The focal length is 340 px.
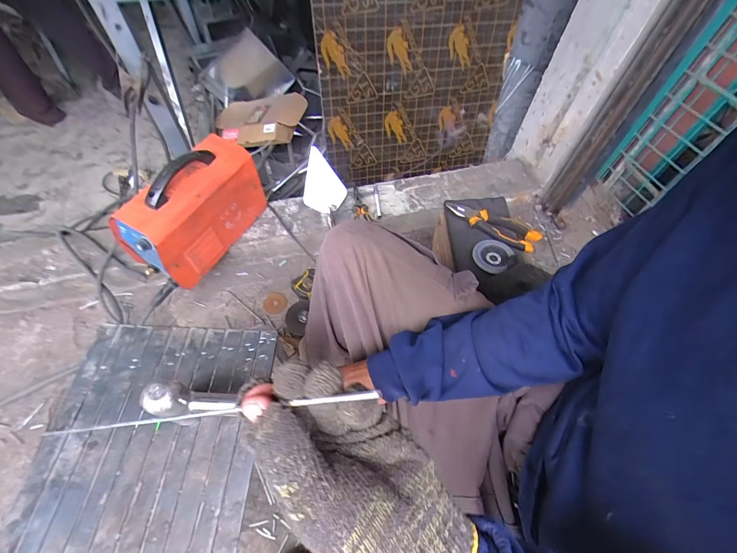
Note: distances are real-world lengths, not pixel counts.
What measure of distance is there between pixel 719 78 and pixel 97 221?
6.557ft

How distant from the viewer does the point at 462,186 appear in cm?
106.2

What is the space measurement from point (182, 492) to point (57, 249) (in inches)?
32.67

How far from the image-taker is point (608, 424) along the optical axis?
27.0cm

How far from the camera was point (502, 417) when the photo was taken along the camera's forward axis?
40.1cm

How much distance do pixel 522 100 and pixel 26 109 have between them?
7.112 feet

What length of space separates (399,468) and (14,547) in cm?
45.1

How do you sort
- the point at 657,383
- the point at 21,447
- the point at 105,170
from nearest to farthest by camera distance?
the point at 657,383 < the point at 21,447 < the point at 105,170

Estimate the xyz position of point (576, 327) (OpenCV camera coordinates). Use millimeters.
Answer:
(211, 51, 343)

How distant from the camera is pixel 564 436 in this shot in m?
0.330

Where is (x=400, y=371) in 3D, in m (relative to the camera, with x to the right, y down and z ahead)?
(0.034, 0.102, 0.364)

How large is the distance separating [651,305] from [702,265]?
0.140 ft

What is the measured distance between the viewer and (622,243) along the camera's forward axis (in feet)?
0.961

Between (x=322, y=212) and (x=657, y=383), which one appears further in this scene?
(x=322, y=212)

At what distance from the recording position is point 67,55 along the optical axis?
164.4 centimetres

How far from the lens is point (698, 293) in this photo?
0.205 m

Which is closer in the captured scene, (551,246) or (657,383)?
(657,383)

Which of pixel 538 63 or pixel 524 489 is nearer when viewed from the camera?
pixel 524 489

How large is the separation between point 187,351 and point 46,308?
73.6 centimetres

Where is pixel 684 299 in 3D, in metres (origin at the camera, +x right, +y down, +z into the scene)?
(0.200, 0.014, 0.213)

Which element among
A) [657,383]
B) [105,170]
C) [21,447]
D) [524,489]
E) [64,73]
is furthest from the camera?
[64,73]

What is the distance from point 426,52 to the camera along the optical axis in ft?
2.929

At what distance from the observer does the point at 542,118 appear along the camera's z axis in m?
0.998
